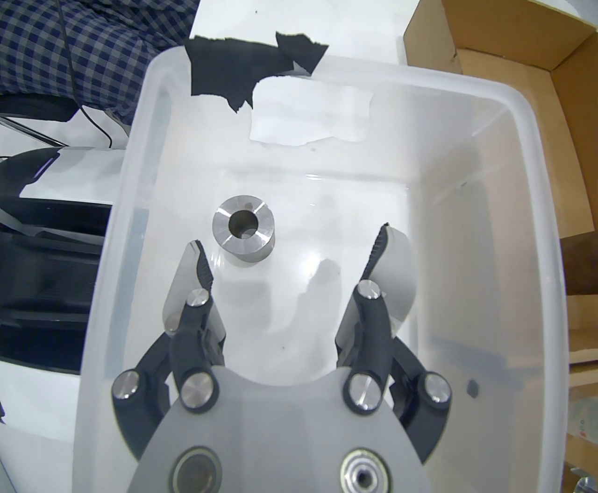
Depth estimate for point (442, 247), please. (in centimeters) 15.9 centimeters
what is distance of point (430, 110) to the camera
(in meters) 0.122 meters
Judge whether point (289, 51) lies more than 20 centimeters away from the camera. No
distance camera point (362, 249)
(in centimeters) 18.8 centimeters
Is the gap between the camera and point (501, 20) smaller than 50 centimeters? Yes
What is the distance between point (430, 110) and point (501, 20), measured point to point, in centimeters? 22.2 centimeters
